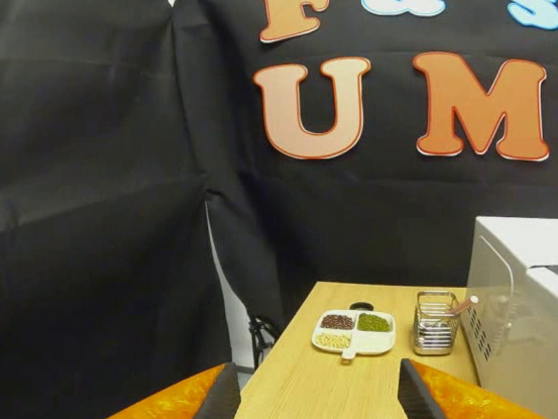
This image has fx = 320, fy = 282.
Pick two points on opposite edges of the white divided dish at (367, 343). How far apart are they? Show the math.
Real span: about 16.3 cm
Opposite edges: (312, 335), (395, 335)
Apparent span = 395 - 312 = 83 px
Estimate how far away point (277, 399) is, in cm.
44.2
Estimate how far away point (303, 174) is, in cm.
91.5
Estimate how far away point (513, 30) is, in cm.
59.1
